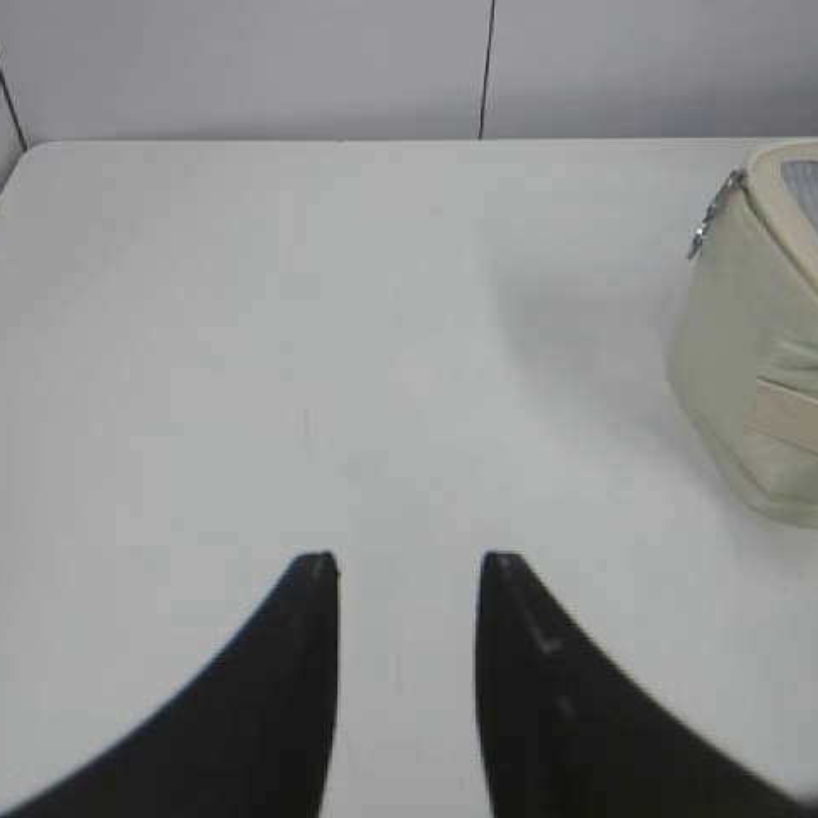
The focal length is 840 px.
### Looking at the wrist camera feed, what's the up/down separation between the zipper seen at (735, 183) and the gripper's pointing line?
Up by 0.016 m

### Lateral shift needed to align the end effector with the zipper seen at (735, 183)?
Right by 0.163 m

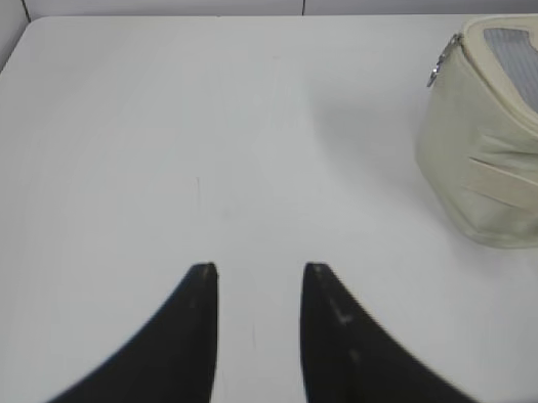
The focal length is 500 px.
### Looking at the wrist camera feed, what's the up/down separation between the zipper seen at (456, 39) and the gripper's pointing line?
Up by 0.017 m

### Lateral shift needed to align the end effector with the zipper seen at (456, 39)?
Right by 0.163 m

